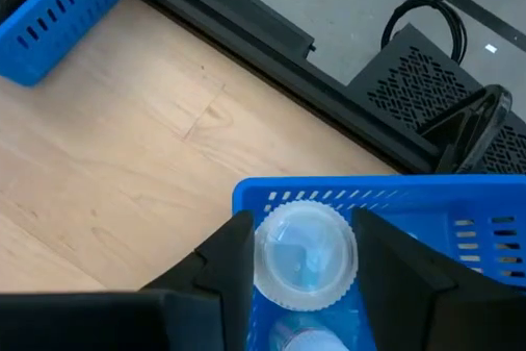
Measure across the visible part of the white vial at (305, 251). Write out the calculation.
Actual size ≈ 3.2 cm
Endpoints: (305, 201), (305, 310)
Apparent size = 310 - 201 = 109 px
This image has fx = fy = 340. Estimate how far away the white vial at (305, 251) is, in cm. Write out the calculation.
Depth = focal length * actual size / apparent size = 340 * 3.2 / 109 = 10.0 cm
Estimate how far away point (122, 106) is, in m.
0.221
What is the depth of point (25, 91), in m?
0.216
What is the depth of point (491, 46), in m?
1.318
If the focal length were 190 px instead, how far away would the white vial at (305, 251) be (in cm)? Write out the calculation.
Depth = focal length * actual size / apparent size = 190 * 3.2 / 109 = 5.6 cm
